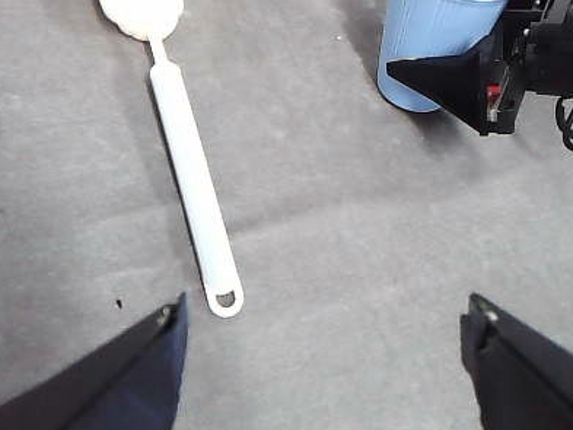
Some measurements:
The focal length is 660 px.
The depth of the spot at (334,353) is 14.7 inches.
Seen from the camera, the spot at (112,308) lies at a depth of 13.7 inches.
The spot at (531,290) is at a depth of 17.4 inches.
The distance between the lens and the spot at (548,143) is 20.6 inches.
